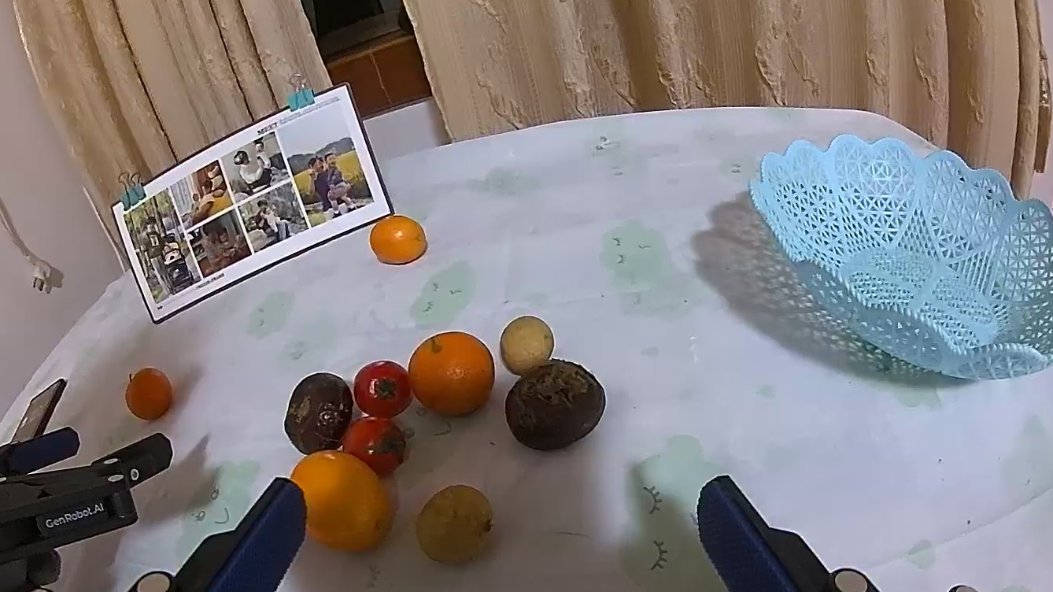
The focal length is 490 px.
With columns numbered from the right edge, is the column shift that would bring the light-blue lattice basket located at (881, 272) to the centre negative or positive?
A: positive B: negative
A
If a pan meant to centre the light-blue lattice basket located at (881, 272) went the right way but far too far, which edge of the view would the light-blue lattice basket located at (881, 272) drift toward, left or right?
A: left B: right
A
